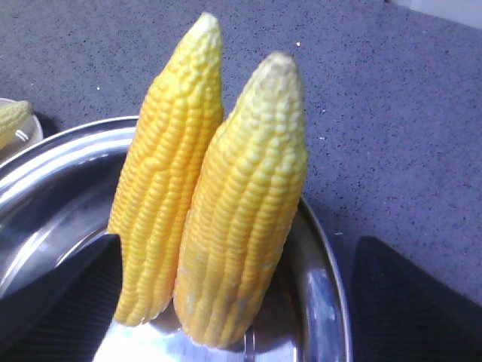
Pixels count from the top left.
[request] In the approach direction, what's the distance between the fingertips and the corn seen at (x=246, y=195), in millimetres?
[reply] Approximately 24 millimetres.
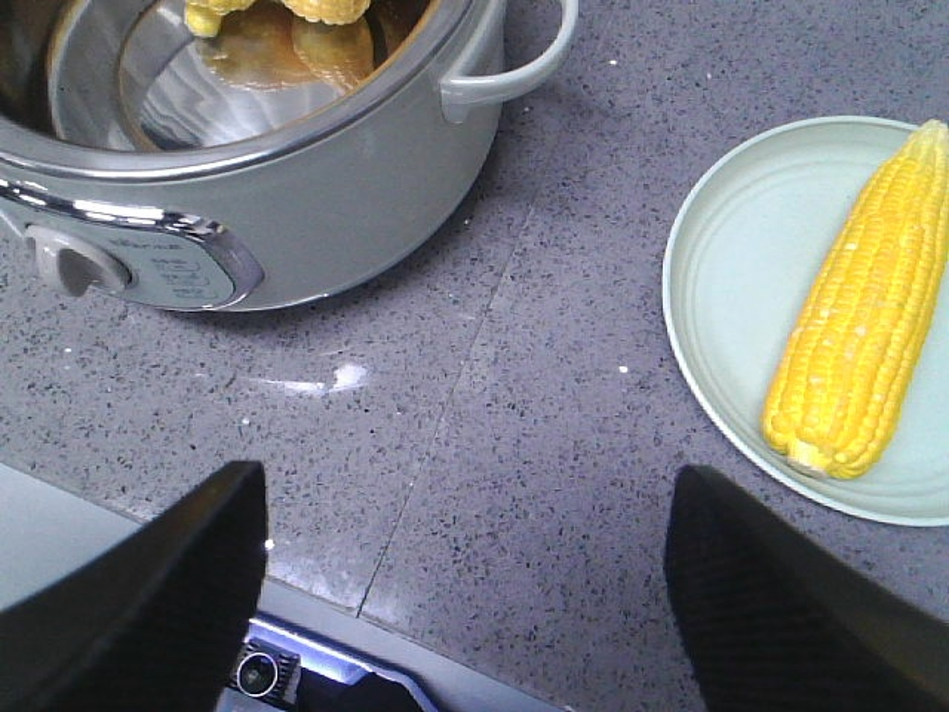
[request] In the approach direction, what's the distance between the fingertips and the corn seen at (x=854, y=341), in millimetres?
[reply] Approximately 184 millimetres.
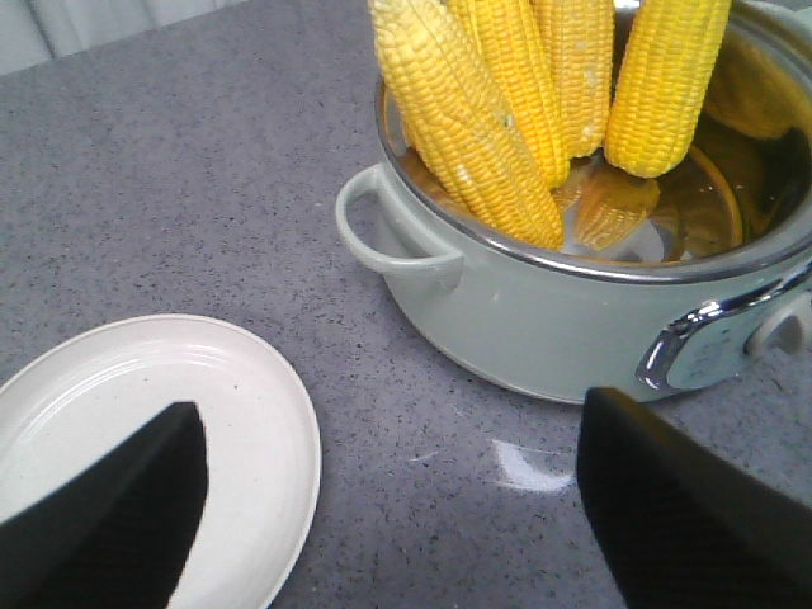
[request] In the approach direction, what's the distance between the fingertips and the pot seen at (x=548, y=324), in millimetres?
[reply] Approximately 158 millimetres.
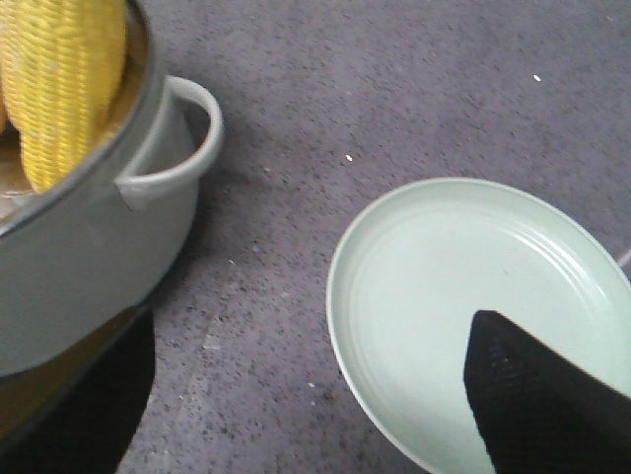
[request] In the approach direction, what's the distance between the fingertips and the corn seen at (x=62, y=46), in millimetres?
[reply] Approximately 130 millimetres.
